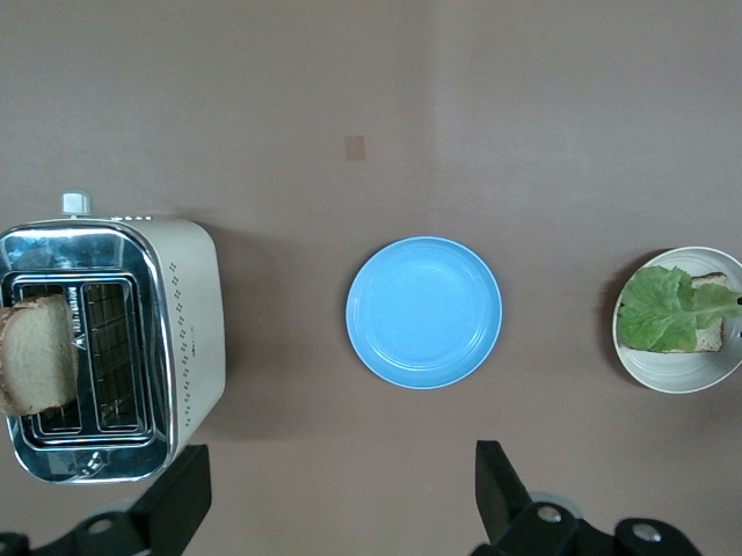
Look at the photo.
Dragging the toast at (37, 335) to the left in the image: away from the centre or toward the centre? away from the centre
Which side edge of the image is the toaster close to, left or right? left
Would the toaster survive a crop that discards everything to the right of the gripper? yes
Once the photo is flipped top to bottom, which side of the frame holds the toast, right or left? left
